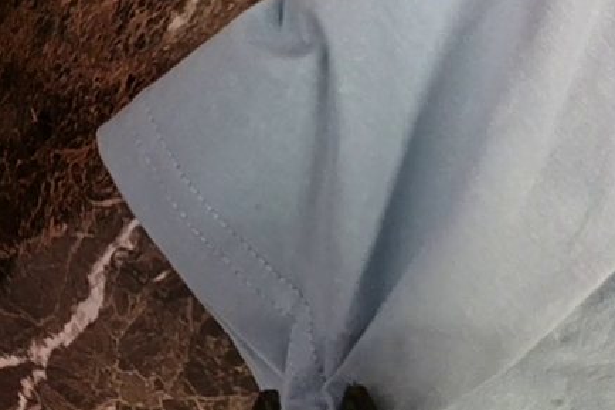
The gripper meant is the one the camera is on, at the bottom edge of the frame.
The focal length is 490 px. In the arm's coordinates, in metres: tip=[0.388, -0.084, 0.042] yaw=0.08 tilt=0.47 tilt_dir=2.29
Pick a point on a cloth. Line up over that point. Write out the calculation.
Cloth: pixel (495, 105)
Spot straight below the gripper: (320, 395)
Gap right in the image ≈ 0.035 m
Gap up in the image ≈ 0.062 m
Image right, in the arm's axes = (cos(yaw), sin(yaw)) = (cos(0.08), sin(0.08)) = (0.997, 0.080)
Image up, in the arm's axes = (-sin(yaw), cos(yaw)) = (-0.080, 0.997)
Move = gap right × image right + gap up × image up = 0.035 × (0.997, 0.080) + 0.062 × (-0.080, 0.997) = (0.030, 0.065) m
Target = tip + move = (0.388, -0.084) + (0.030, 0.065) = (0.418, -0.019) m
Length of the move = √(0.030² + 0.065²) = 0.072 m
Already lined up (within 0.02 m)? 0.072 ≥ 0.02, so no
